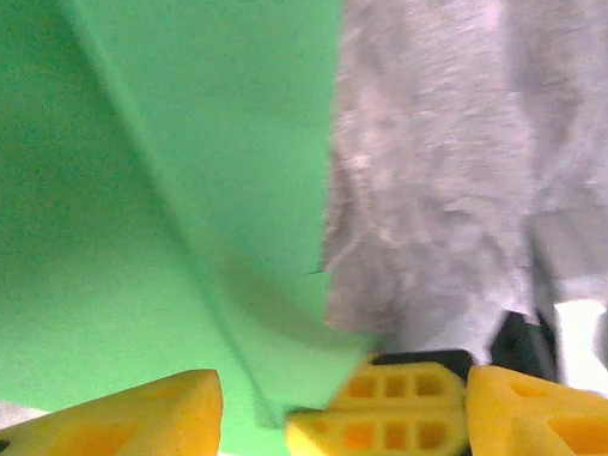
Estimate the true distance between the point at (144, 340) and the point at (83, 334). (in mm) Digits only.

16

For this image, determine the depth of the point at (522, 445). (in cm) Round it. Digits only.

7

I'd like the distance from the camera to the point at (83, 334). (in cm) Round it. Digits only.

12

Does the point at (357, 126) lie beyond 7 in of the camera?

Nope.

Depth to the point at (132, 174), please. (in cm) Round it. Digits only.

11

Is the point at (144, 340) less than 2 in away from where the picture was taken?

Nope.

